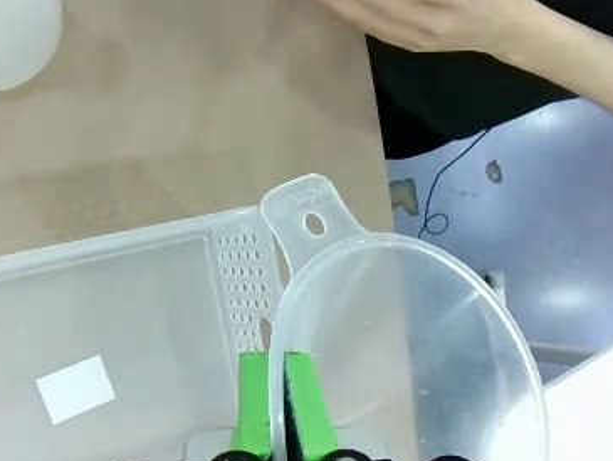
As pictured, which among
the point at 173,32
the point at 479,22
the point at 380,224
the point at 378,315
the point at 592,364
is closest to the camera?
the point at 378,315

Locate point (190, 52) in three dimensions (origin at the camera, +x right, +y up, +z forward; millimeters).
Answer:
(-92, 142, 469)

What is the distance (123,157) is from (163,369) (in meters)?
0.162

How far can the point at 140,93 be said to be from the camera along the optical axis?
44.3 cm

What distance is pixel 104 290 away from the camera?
1.383 feet

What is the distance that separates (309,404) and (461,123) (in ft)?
1.884

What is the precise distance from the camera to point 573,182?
2.444m

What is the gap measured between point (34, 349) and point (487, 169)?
1.929 meters

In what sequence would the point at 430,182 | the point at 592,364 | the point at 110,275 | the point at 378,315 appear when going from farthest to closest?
the point at 430,182, the point at 592,364, the point at 110,275, the point at 378,315

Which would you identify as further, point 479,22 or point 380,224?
point 380,224

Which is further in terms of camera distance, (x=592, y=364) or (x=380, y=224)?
(x=592, y=364)

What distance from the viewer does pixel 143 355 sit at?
435mm

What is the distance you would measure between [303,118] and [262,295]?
0.558 feet

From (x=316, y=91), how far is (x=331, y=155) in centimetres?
5.9

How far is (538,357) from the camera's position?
1841 mm

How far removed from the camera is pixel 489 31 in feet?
1.309

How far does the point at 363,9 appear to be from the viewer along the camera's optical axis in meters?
0.387

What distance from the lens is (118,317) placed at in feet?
1.396

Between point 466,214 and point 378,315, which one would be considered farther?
point 466,214

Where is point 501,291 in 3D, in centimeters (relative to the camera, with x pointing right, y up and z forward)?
(67.0, -20.8, 201.7)

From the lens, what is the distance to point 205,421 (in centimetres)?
45.9

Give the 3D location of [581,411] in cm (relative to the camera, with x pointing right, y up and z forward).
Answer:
(39.1, -25.1, 77.4)

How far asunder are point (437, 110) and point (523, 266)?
1.702m
